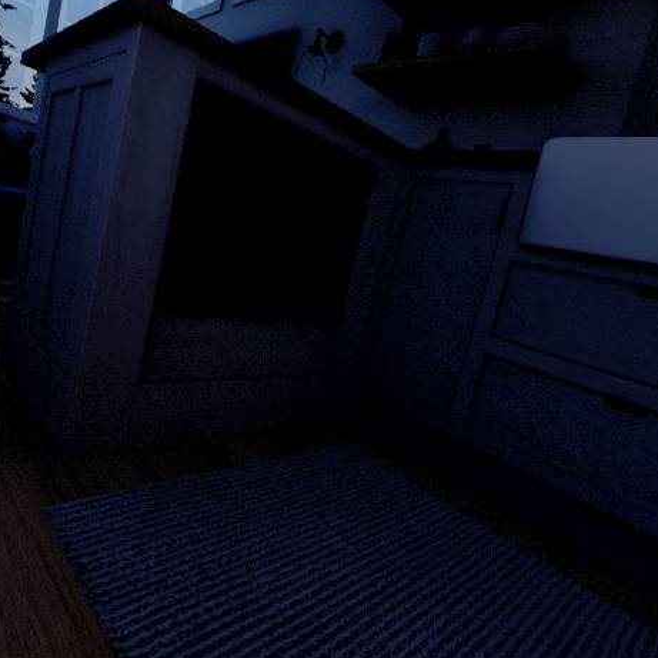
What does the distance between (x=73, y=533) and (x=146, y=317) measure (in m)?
0.49

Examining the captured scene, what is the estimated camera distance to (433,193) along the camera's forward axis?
1.58m

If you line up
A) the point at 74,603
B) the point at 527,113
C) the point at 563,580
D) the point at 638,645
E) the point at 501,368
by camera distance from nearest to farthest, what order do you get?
the point at 74,603
the point at 638,645
the point at 563,580
the point at 501,368
the point at 527,113

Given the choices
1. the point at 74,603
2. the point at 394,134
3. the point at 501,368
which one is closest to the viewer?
the point at 74,603

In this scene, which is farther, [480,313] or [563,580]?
[480,313]

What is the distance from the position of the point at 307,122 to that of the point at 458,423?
1.04 m

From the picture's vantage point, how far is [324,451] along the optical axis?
1472 mm

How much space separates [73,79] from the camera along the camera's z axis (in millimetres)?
1232

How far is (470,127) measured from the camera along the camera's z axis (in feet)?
7.47

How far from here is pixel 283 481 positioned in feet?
4.06

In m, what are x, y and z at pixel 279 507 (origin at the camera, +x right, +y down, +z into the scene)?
(-0.12, 0.42, 1.11)

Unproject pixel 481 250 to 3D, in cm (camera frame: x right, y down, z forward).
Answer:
(49, -25, 145)

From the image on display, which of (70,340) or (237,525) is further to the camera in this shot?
(70,340)

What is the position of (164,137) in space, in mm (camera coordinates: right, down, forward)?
(-380, -445, 1045)

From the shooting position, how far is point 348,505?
1.20 meters

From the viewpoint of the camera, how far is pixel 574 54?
76.5 inches

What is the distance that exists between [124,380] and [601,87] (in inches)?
84.4

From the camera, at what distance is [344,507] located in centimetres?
118

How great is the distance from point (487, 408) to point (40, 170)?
1.57 m

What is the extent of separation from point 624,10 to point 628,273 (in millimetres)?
1426

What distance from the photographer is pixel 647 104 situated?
68.4 inches

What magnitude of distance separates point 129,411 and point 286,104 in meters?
0.92

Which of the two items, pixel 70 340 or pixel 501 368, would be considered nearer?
pixel 70 340
